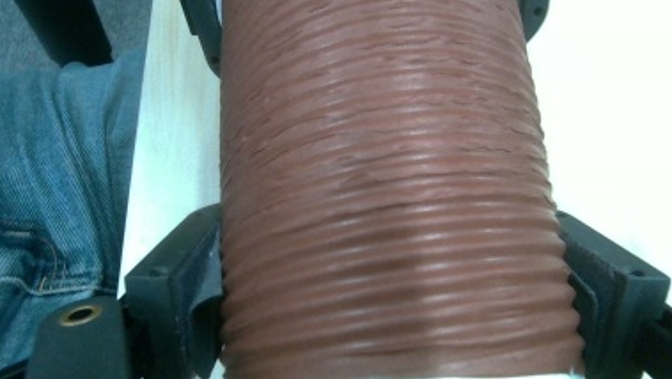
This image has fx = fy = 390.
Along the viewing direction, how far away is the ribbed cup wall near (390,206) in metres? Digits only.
0.057
